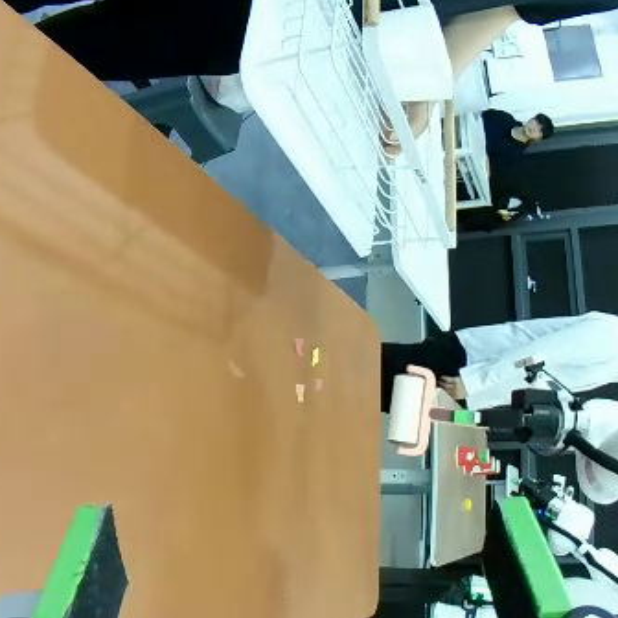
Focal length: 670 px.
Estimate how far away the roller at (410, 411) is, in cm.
99.8
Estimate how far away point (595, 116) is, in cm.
352.1
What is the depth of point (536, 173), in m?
3.774
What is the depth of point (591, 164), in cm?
363.5
